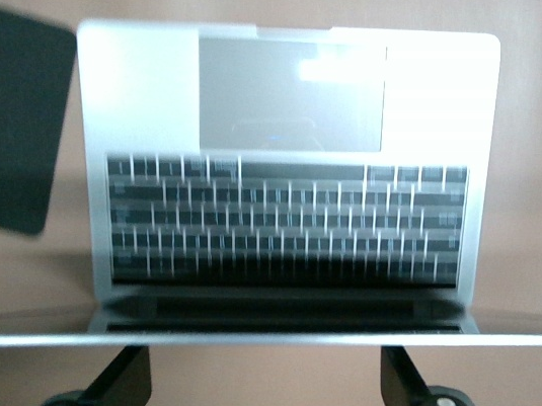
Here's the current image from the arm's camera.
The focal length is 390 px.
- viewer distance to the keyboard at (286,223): 305 mm
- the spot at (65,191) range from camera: 310 mm
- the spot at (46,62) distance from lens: 292 mm
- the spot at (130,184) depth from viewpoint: 302 mm
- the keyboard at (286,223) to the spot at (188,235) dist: 76 mm
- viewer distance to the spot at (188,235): 308 mm
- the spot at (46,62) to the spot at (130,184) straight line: 106 mm
